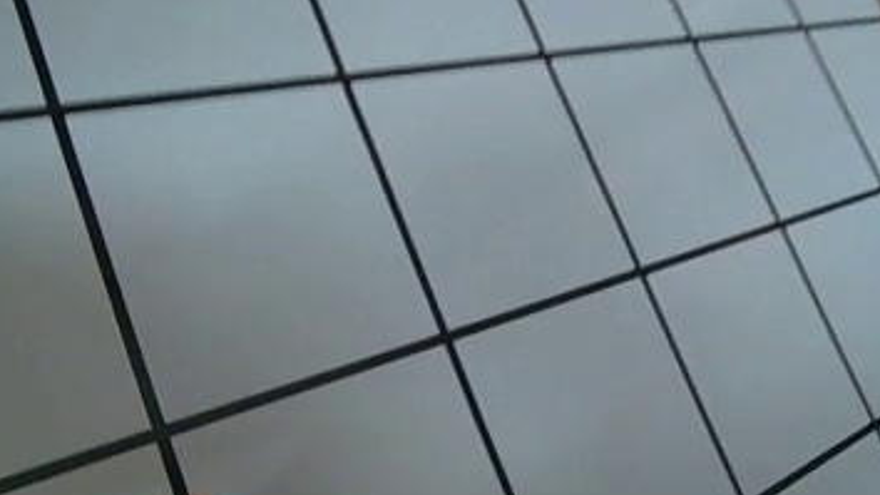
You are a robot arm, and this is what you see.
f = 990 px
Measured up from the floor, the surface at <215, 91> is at 0.000 meters.
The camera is 0.278 meters above the floor.
